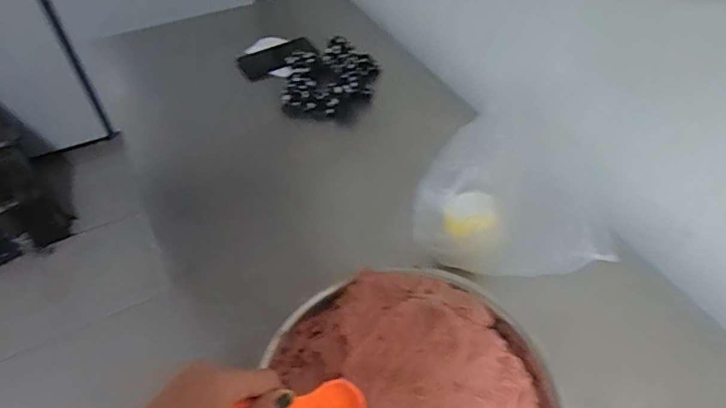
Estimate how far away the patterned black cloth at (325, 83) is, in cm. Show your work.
Opposite edges: (285, 77), (378, 77)
True size ≈ 18.2 cm
Size in pixels = 378 - 285 = 93 px
Focal length ≈ 480 px
Distance from the camera = focal length × true size / size in pixels = 480 × 18.2 / 93 = 93.9 cm
